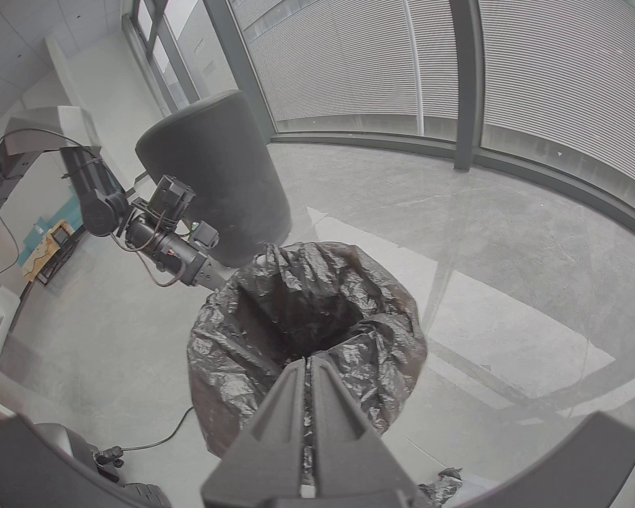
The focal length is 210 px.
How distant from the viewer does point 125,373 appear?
1.420ft

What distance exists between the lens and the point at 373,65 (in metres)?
0.722

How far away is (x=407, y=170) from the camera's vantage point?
772 millimetres

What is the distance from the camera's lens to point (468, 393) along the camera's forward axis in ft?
0.890

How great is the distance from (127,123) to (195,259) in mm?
3899

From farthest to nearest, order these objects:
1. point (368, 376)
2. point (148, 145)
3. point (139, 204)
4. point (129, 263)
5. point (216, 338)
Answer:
1. point (129, 263)
2. point (148, 145)
3. point (139, 204)
4. point (216, 338)
5. point (368, 376)

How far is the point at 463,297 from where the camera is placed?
388 mm

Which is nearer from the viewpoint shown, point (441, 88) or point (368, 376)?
point (368, 376)

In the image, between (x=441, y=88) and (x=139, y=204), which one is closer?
(x=139, y=204)

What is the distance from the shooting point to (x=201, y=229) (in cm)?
29.6

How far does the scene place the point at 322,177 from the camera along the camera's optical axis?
35.70 inches

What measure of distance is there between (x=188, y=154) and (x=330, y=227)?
43.9cm

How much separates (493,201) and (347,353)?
2.319 feet

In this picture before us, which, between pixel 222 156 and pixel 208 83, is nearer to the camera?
pixel 222 156

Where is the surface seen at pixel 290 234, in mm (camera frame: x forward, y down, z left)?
(679, -64, 89)

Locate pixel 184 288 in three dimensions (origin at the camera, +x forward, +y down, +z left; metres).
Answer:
(0.623, 0.120, 0.449)

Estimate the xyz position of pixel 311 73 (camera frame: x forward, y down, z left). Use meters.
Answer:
(0.958, -1.028, 0.019)

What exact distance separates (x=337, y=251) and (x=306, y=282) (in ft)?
0.163

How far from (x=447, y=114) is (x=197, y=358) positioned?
1.067 m

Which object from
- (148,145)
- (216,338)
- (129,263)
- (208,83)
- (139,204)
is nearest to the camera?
(216,338)

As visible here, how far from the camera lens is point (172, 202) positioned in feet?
0.823

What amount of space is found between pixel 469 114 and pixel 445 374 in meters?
0.781

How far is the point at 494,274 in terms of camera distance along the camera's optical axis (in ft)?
1.290
